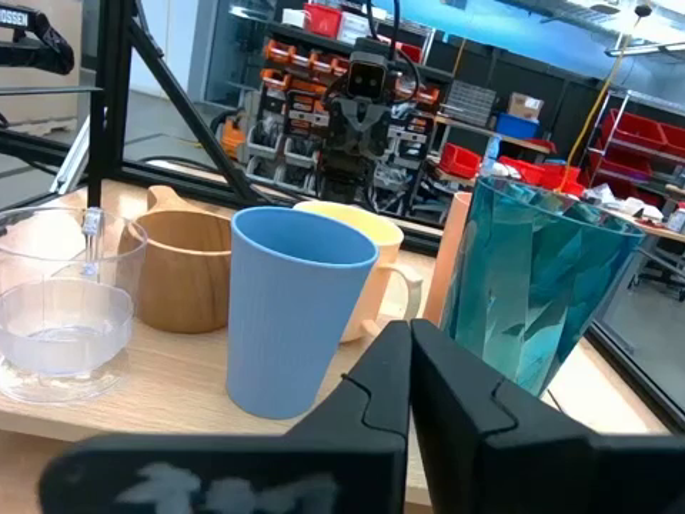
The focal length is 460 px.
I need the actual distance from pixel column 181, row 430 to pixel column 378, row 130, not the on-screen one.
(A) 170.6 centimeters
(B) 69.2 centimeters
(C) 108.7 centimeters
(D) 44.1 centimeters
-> D
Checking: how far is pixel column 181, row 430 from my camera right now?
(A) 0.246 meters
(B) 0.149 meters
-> A
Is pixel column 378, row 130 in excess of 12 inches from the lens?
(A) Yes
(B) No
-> A
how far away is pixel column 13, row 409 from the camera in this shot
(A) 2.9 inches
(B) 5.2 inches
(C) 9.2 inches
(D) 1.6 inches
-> C
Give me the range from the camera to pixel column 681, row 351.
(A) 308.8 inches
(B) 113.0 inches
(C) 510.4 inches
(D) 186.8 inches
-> B
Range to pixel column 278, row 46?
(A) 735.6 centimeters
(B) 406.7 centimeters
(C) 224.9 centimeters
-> C
